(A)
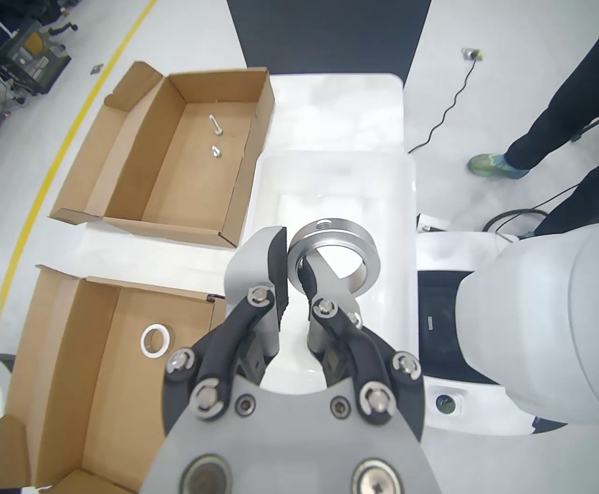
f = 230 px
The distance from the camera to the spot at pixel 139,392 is 12.8 inches.
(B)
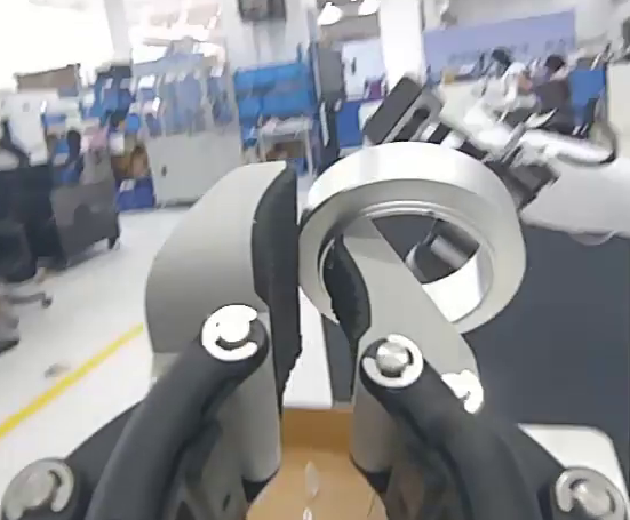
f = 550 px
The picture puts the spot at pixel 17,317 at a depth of 139.9 inches.
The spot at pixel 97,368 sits 108.0 inches from the camera.
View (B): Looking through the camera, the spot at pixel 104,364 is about 109.7 inches away.
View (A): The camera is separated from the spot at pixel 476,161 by 40.4 inches.
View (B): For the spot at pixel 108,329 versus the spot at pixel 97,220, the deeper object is the spot at pixel 97,220.
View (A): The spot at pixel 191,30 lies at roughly 68.9 inches from the camera.
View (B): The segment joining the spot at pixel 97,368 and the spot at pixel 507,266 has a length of 114.2 inches.
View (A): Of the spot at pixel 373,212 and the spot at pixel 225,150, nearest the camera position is the spot at pixel 373,212.
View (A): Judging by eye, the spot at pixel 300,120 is 16.9 inches from the camera.
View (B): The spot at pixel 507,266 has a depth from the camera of 4.9 inches.
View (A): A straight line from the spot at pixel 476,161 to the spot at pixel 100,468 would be 62.1 inches long.
